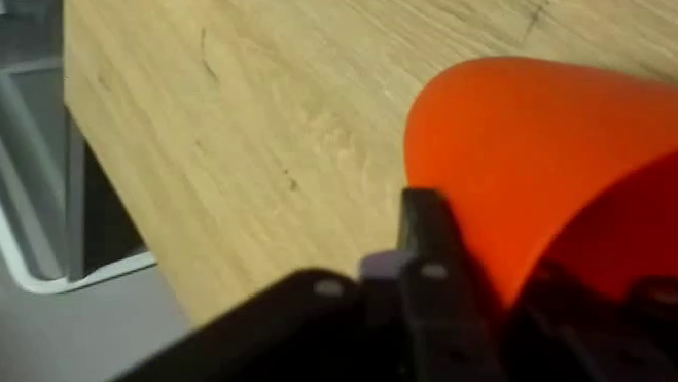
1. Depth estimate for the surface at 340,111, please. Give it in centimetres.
41 centimetres
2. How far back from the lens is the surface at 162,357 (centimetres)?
11 centimetres
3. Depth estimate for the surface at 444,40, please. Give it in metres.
0.33 metres
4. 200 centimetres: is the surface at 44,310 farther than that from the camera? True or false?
false
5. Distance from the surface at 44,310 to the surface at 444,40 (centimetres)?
111 centimetres
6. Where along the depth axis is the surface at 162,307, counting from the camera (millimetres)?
1345 millimetres
